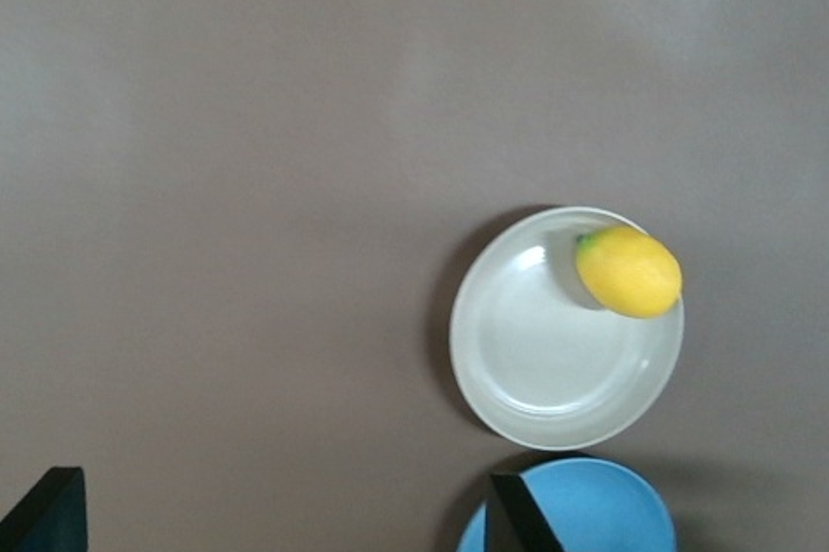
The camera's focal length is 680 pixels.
Q: Does the width of the lemon exceed 4.7 cm? (yes/no)
A: yes
Q: Should the plate near (559, 372) go down or up in the frame in order to reach the lemon?
A: up
Q: Right or left: which way would the plate near (559, 372) need to move to be horizontally centred in the frame?
A: left
